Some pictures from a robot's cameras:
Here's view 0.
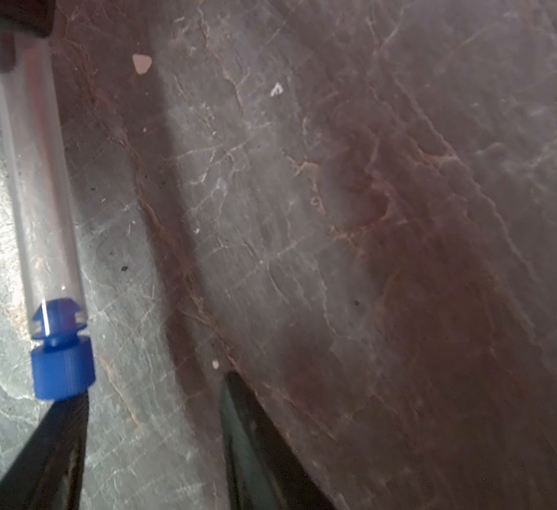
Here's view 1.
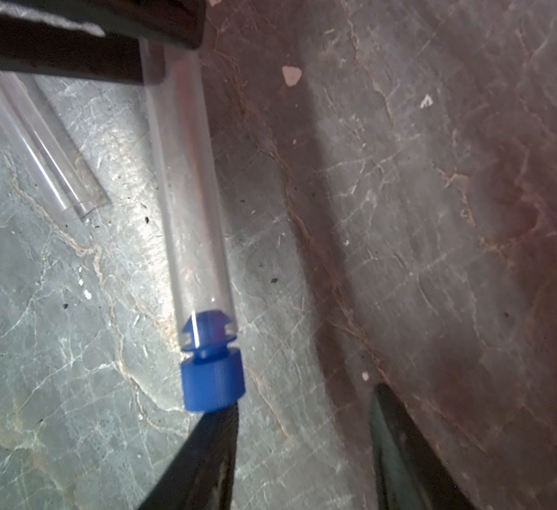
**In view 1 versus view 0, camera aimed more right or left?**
Left

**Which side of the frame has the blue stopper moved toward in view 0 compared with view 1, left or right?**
Left

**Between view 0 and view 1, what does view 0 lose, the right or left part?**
Left

